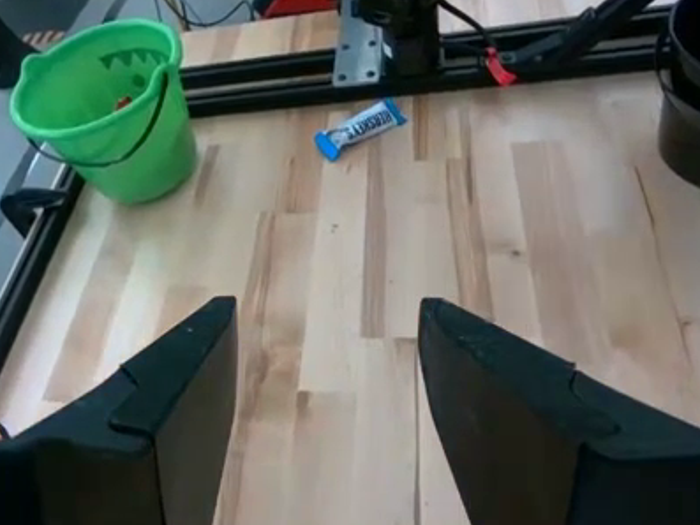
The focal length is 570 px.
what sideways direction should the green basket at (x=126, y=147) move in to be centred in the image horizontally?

Right.

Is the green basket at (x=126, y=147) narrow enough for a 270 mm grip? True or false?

True.

